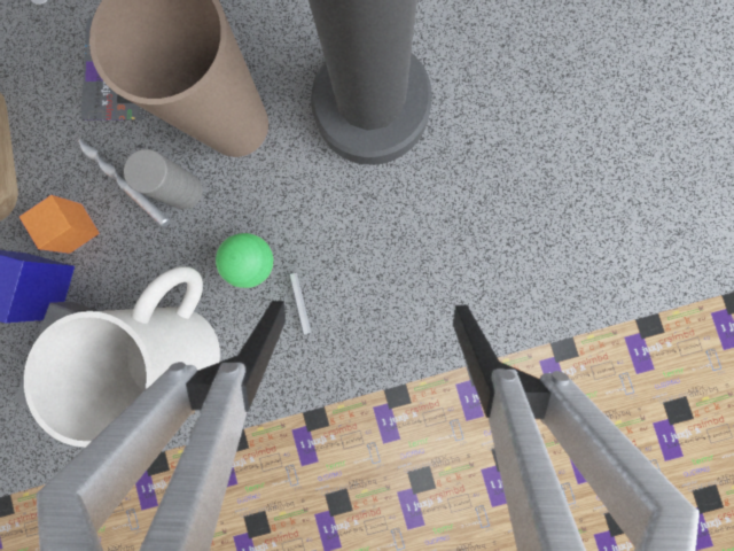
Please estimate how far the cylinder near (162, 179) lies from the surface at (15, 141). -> 17.1 centimeters
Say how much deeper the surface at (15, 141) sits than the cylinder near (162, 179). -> 6.1 centimeters
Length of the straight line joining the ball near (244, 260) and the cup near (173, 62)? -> 13.8 centimeters
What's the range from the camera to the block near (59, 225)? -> 27.6 centimeters
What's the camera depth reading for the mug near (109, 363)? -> 27.4 centimeters
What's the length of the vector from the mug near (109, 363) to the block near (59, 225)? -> 10.7 centimeters
